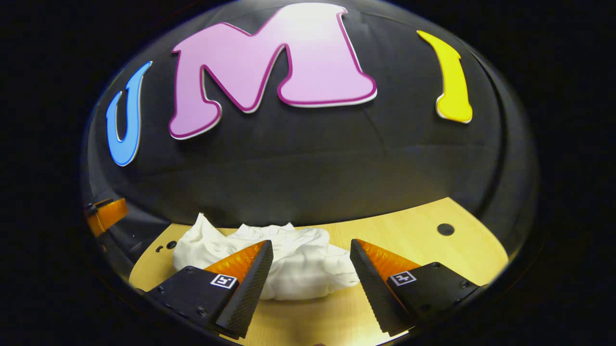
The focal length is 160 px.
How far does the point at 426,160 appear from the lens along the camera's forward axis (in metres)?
0.282

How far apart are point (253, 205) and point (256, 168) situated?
112 millimetres

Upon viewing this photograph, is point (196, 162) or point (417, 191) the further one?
point (417, 191)

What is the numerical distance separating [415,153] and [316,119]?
22.4 cm

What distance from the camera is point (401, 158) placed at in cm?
27.5

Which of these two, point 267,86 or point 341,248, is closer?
point 267,86

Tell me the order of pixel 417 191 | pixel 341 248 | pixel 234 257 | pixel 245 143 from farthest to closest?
1. pixel 417 191
2. pixel 341 248
3. pixel 245 143
4. pixel 234 257

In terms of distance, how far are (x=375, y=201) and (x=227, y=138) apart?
0.348 meters

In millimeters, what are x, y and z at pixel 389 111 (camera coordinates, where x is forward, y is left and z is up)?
(220, -139, 128)

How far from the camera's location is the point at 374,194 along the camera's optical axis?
328mm

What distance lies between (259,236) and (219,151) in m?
0.251

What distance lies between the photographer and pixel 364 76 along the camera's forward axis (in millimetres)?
181

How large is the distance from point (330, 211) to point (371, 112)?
0.255 meters

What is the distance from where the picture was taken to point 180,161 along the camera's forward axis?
0.791 feet

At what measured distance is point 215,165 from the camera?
0.256 metres

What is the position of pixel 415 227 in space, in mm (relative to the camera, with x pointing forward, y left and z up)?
(309, -271, -145)

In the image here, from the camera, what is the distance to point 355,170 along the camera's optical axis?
28.6cm

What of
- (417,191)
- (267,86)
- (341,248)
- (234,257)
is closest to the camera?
(234,257)

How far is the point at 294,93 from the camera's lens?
0.194 metres

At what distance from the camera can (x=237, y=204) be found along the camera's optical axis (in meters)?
0.322

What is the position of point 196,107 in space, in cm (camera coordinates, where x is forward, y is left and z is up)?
(18.0, 18.5, 13.0)

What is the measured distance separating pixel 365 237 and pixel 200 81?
486 mm

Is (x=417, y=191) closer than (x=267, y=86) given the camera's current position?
No
